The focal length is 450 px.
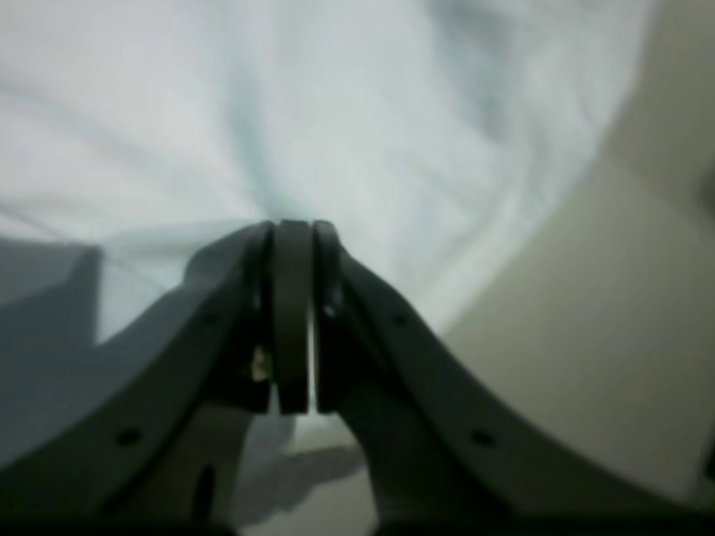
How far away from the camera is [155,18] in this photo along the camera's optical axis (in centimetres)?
10.8

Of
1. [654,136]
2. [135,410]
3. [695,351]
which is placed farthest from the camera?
[695,351]

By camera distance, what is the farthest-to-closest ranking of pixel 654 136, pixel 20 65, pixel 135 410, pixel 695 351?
pixel 695 351 > pixel 654 136 > pixel 20 65 > pixel 135 410

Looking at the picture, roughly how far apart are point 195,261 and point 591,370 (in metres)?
0.21

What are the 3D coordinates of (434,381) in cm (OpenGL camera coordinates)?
(1.2, -1.7, -6.9)

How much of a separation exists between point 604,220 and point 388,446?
0.586 ft

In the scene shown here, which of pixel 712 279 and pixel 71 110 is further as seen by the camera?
pixel 712 279

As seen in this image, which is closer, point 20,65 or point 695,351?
point 20,65

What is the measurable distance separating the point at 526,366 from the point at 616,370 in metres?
0.08

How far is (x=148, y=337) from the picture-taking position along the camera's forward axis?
12.3cm

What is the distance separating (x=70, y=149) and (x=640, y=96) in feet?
0.73

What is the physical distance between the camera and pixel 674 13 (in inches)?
8.23

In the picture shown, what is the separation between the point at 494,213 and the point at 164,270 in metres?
0.12

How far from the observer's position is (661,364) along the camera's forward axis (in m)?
0.28

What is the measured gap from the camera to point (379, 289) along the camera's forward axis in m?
0.09

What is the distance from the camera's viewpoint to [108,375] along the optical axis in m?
0.12

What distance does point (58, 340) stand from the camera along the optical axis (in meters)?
0.11

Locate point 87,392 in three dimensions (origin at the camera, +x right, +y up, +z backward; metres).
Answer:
(-0.074, -0.034, -0.118)

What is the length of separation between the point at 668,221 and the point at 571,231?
82 millimetres

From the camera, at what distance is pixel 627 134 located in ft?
0.68

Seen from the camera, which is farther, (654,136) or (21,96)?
(654,136)

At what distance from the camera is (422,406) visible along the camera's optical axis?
63 millimetres

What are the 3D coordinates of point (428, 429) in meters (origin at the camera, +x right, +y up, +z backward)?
(0.009, -0.022, -0.061)
